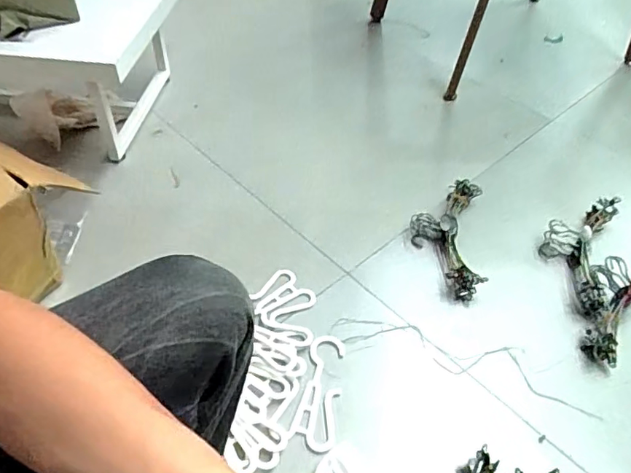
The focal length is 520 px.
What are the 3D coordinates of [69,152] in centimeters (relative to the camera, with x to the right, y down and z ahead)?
(-59.5, -20.3, 123.1)

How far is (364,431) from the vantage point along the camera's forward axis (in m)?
0.782

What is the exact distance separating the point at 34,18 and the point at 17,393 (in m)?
0.882

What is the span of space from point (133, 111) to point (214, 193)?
1.081 ft

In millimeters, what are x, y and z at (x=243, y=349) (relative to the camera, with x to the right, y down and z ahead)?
(-61, 95, 437)

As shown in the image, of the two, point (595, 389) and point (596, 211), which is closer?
point (595, 389)

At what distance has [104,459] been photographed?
306 millimetres

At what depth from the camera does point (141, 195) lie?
3.578ft

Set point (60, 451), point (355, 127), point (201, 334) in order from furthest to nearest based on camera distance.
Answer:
point (355, 127) → point (201, 334) → point (60, 451)

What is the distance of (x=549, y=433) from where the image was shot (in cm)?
80.0

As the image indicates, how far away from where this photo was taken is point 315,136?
1307 millimetres

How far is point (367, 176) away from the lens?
121.9 cm

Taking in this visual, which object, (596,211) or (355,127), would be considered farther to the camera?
(355,127)

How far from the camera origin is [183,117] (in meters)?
1.276

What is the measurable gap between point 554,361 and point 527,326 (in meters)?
0.071

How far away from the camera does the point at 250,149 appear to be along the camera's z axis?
1.295m

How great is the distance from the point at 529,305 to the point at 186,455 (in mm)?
786

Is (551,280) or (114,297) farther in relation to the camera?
(551,280)

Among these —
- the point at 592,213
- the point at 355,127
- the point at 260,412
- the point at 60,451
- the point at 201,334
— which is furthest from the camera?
the point at 355,127

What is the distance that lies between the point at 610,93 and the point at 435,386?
1.141 m

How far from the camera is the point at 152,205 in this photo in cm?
108.9

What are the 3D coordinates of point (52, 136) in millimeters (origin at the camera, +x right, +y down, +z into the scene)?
(-630, -239, 1216)

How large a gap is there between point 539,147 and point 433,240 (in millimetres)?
473
